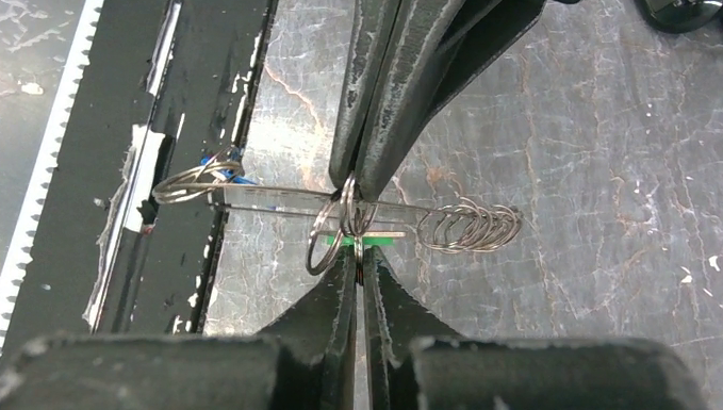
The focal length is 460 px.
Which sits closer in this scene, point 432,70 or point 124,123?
point 432,70

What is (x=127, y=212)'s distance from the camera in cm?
31.0

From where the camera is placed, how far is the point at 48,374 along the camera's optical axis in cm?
3.2

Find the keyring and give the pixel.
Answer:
[195, 182]

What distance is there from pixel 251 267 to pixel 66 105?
0.170m

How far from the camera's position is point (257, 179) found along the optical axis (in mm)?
321

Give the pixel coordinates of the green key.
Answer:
[382,241]

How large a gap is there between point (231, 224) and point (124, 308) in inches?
3.45

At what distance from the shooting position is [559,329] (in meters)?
0.318

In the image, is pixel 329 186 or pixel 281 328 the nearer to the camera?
pixel 281 328

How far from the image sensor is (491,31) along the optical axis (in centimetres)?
12.6

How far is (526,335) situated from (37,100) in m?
0.374

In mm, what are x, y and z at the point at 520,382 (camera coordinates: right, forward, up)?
(11, 32, -12)

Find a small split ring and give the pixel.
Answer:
[326, 241]

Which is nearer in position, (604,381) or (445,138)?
(604,381)

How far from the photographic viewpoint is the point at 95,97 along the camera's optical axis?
0.318 metres

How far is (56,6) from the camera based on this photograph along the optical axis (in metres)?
0.326

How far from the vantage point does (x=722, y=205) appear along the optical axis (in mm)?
338

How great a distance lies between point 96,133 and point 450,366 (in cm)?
34.4

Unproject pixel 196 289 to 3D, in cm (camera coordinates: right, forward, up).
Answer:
(-11.0, 30.8, -5.6)
